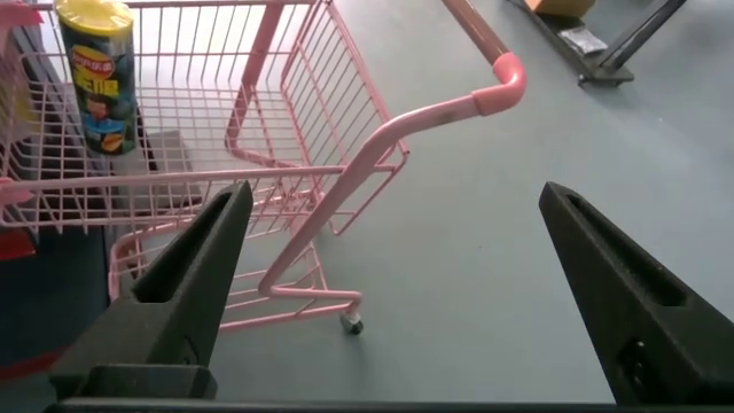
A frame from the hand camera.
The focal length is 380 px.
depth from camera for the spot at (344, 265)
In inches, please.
48.3 inches
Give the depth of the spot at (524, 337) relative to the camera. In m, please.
1.281 metres
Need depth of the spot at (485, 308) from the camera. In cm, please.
130.0 centimetres
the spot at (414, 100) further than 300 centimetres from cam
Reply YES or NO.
NO
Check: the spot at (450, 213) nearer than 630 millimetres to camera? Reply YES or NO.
NO
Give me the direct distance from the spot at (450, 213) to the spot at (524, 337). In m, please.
0.505 metres
